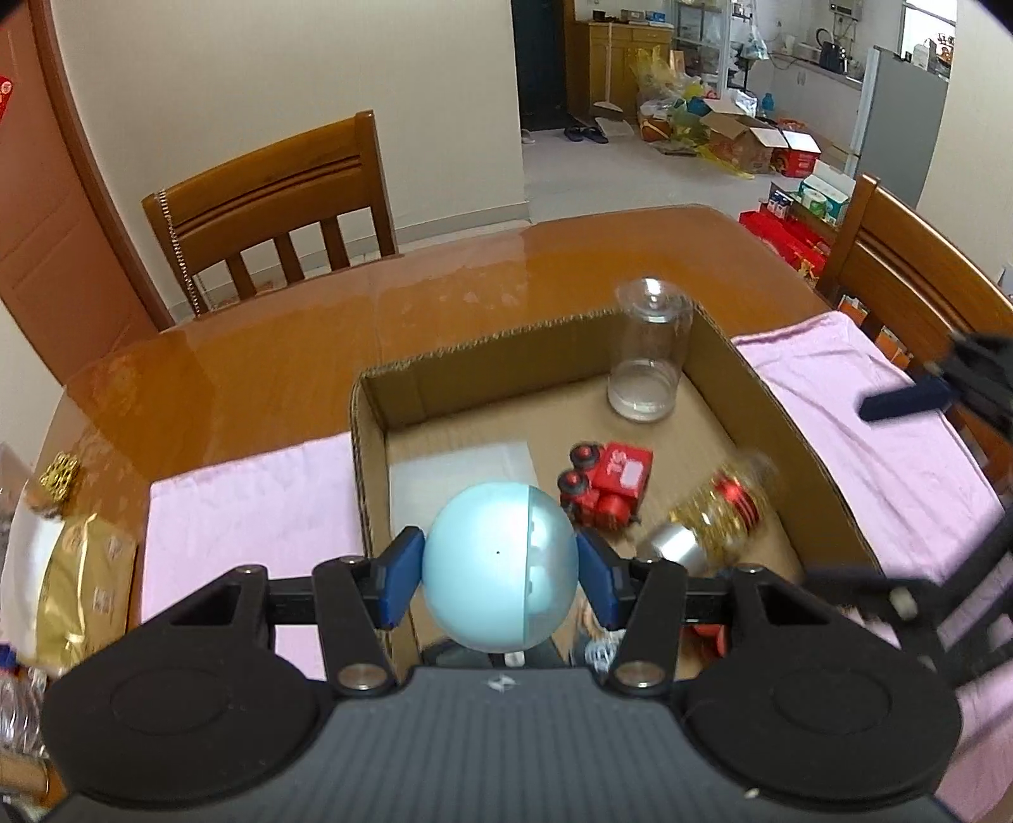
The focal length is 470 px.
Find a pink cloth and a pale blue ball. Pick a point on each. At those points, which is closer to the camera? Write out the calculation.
Pink cloth: at (283, 509), depth ≈ 31.5 cm
Pale blue ball: at (501, 547), depth ≈ 12.9 cm
Comparison: 12.9 < 31.5
Closer: pale blue ball
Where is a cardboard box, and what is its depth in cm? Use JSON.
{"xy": [532, 384], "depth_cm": 34.8}
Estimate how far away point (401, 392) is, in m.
0.316
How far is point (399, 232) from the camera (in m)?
1.969
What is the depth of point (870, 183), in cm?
38.6
